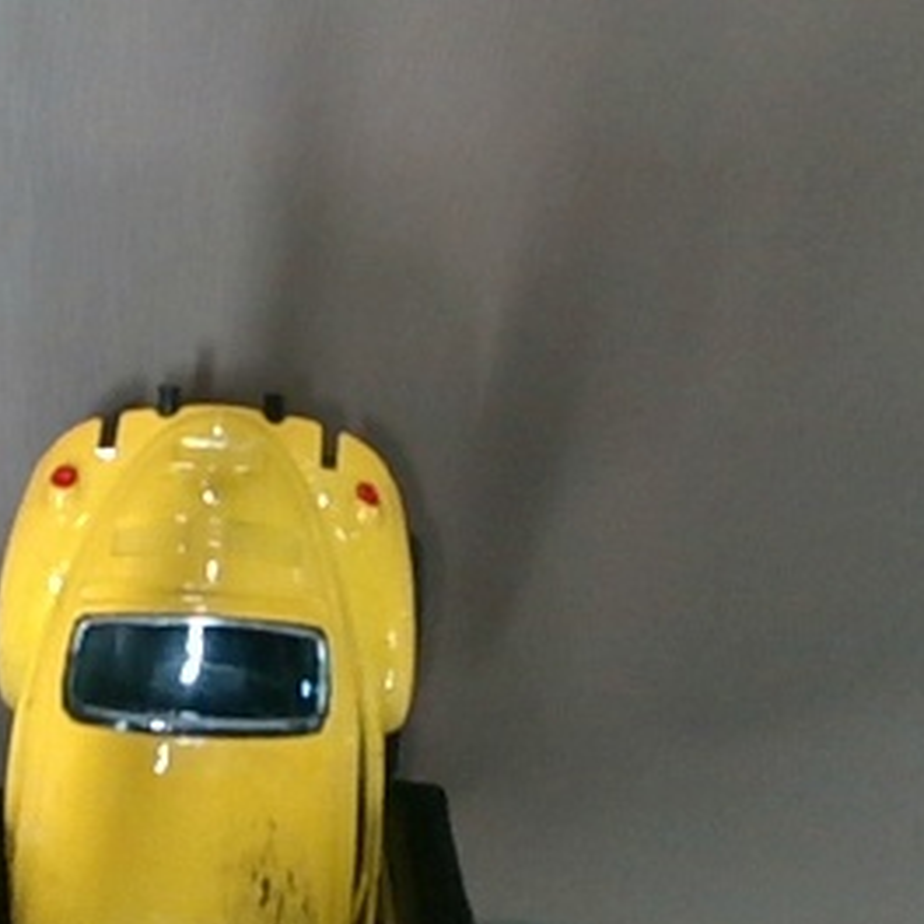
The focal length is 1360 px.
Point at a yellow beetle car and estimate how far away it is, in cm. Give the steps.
Position in the image: (208, 575)
Edges: (7, 783), (382, 786)
Span in pixels = √((382 - 7)² + (786 - 783)²) = 375 px
True span ≈ 3.9 cm
Depth = focal length × true span / span in pixels = 1360 × 3.9 / 375 = 14.1 cm
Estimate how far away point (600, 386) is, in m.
0.167
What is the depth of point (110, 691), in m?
0.139
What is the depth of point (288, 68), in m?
0.157
